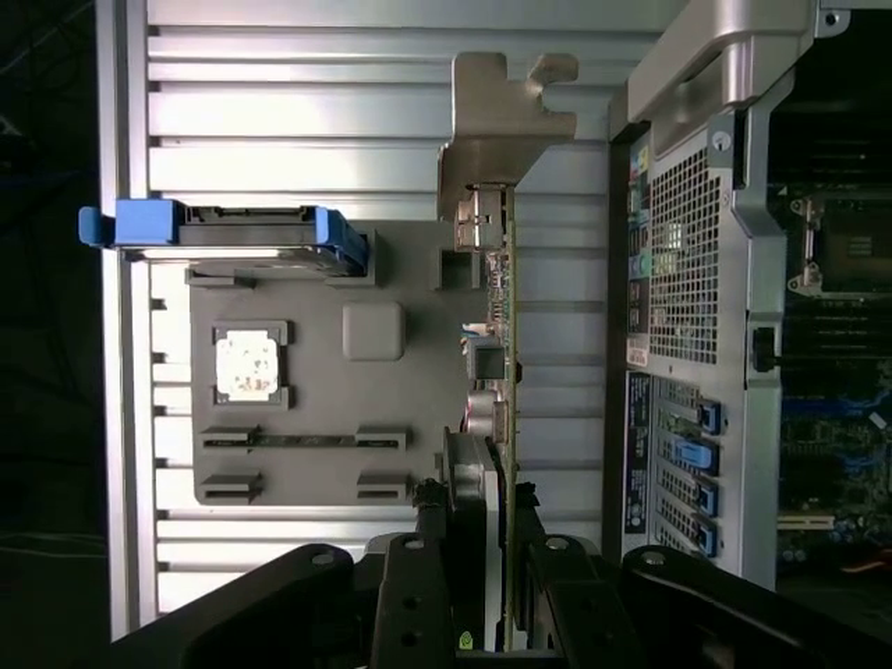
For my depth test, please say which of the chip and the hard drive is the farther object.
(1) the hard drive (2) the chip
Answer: 2
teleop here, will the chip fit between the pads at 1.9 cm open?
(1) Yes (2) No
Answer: 2
